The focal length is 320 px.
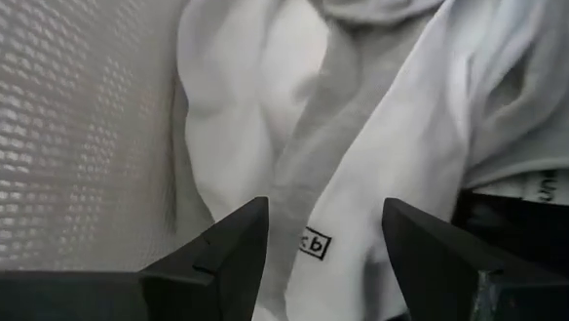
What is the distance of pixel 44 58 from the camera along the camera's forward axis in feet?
0.387

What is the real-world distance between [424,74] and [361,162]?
0.042 metres

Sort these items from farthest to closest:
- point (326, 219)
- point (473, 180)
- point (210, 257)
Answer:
point (473, 180), point (326, 219), point (210, 257)

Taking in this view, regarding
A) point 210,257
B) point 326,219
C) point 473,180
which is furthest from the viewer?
point 473,180

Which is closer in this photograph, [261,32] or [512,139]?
[512,139]

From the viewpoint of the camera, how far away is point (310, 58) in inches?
5.31

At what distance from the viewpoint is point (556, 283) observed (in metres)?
0.043

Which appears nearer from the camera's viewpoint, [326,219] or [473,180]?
[326,219]

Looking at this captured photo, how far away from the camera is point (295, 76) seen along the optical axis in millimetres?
136

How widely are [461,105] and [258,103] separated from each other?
82mm

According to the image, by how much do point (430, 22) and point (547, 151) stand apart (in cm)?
6.6

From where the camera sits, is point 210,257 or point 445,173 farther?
point 445,173

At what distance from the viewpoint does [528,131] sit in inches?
4.71

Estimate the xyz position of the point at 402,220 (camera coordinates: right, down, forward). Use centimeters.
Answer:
(3.3, 1.7, 8.7)

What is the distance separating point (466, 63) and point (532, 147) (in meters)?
0.042

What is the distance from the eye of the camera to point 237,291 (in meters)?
0.070

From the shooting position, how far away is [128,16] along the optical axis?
0.149 m

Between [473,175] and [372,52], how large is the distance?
0.212 feet

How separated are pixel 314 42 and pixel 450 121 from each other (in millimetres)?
64

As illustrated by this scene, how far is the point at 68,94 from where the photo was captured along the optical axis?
0.129 m

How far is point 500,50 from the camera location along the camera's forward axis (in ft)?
0.389

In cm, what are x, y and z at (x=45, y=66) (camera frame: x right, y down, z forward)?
(-9.0, -3.5, 11.8)

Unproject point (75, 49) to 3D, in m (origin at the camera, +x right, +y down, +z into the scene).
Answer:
(-0.085, -0.045, 0.128)
